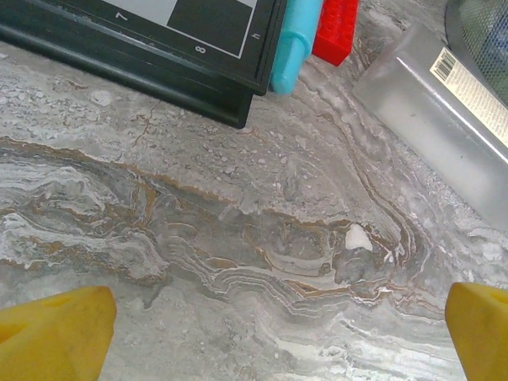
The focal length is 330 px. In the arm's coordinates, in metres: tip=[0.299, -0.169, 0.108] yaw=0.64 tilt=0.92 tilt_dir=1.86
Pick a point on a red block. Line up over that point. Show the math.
Red block: at (334, 40)
Spot straight below the gripper: (205, 310)
Offset right in the picture: about 0.076 m
Offset up in the picture: about 0.190 m
Picture right, in the arm's axes = (cos(yaw), sin(yaw)) = (cos(0.64), sin(0.64)) = (0.802, 0.597)
Picture up, in the arm's axes = (-sin(yaw), cos(yaw)) = (-0.597, 0.802)
Move = offset right * picture right + offset up * picture up = 0.076 * (0.802, 0.597) + 0.190 * (-0.597, 0.802) = (-0.052, 0.198) m
Goal = tip + move = (0.299, -0.169) + (-0.052, 0.198) = (0.247, 0.029) m
Distance to move = sqrt((-0.052)^2 + 0.198^2) = 0.205 m
Lined up before moving (within 0.02 m)? 0.205 >= 0.02, so no
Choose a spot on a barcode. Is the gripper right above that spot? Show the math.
Barcode: at (444, 65)
Spot straight below the gripper: (205, 310)
Offset right in the picture: about 0.136 m
Offset up in the picture: about 0.156 m
Picture right, in the arm's axes = (cos(yaw), sin(yaw)) = (cos(0.64), sin(0.64)) = (0.802, 0.597)
Picture up, in the arm's axes = (-sin(yaw), cos(yaw)) = (-0.597, 0.802)
Move = offset right * picture right + offset up * picture up = 0.136 * (0.802, 0.597) + 0.156 * (-0.597, 0.802) = (0.016, 0.206) m
Goal = tip + move = (0.299, -0.169) + (0.016, 0.206) = (0.315, 0.037) m
Distance to move = sqrt(0.016^2 + 0.206^2) = 0.207 m
Lined up (within 0.02 m)? 0.207 >= 0.02, so no
